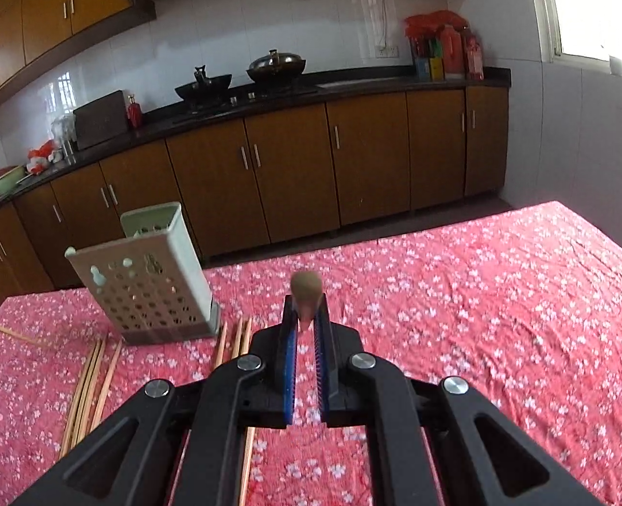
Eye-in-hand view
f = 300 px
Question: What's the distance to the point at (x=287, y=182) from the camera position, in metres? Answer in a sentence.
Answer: The point at (x=287, y=182) has a depth from the camera of 1.43 metres.

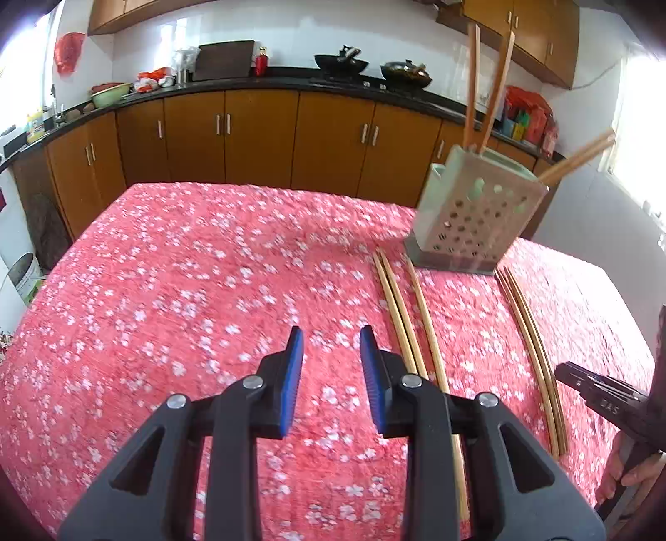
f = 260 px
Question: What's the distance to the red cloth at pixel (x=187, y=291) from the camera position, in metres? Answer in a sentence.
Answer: The red cloth at pixel (x=187, y=291) has a depth from the camera of 0.21 metres.

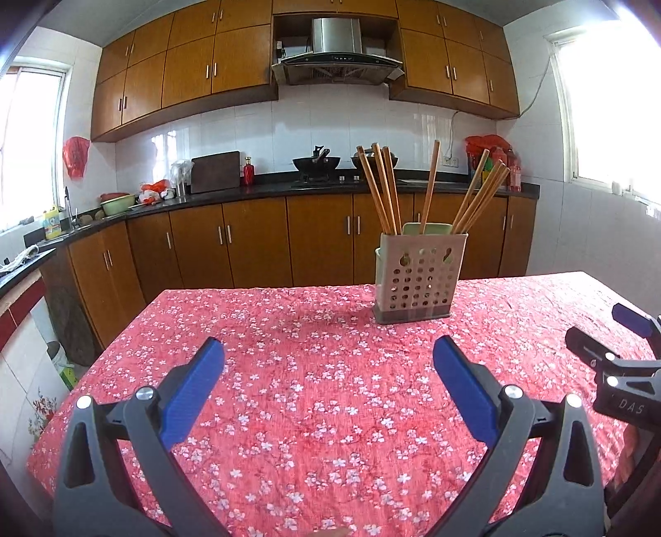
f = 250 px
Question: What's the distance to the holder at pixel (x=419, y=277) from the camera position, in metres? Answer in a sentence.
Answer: The holder at pixel (x=419, y=277) has a depth from the camera of 0.36 metres.

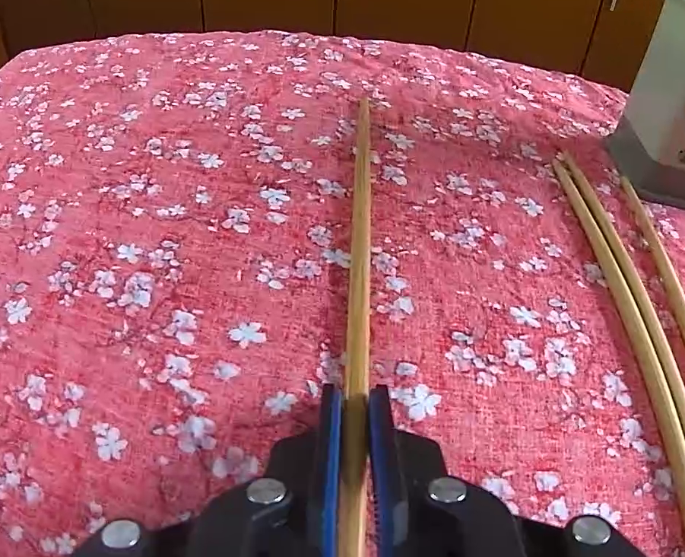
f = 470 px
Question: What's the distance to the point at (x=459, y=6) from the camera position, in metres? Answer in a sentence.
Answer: The point at (x=459, y=6) has a depth from the camera of 1.12 metres.

